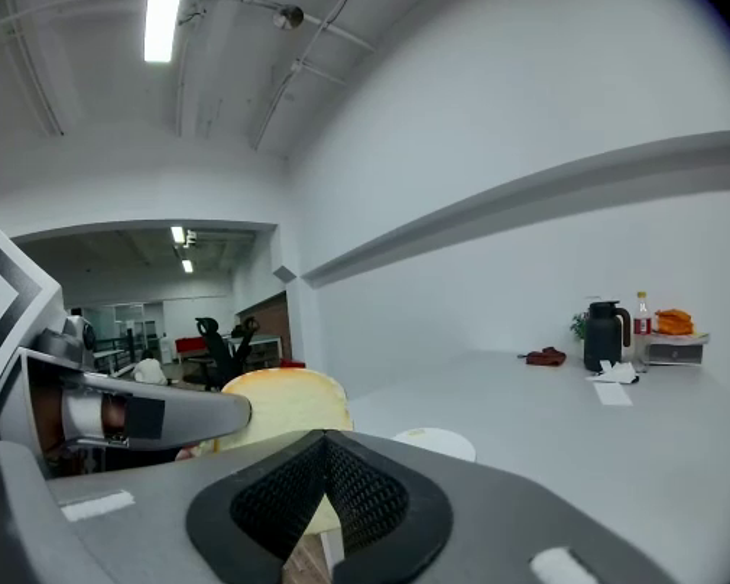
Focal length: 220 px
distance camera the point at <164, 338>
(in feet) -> 13.1
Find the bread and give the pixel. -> <285, 396>
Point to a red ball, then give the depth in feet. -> Not in frame
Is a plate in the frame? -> Yes
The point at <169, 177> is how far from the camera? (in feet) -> 4.9
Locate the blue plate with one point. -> No blue plate in this image
